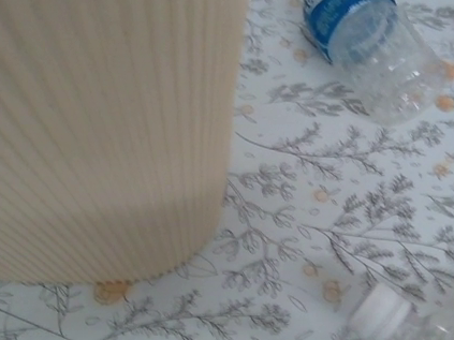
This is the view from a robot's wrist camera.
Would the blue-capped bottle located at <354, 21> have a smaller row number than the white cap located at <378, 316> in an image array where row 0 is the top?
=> yes
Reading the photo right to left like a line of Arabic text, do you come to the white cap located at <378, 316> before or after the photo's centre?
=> before
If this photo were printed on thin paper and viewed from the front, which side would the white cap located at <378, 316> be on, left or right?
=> right
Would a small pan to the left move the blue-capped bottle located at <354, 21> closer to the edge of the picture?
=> yes
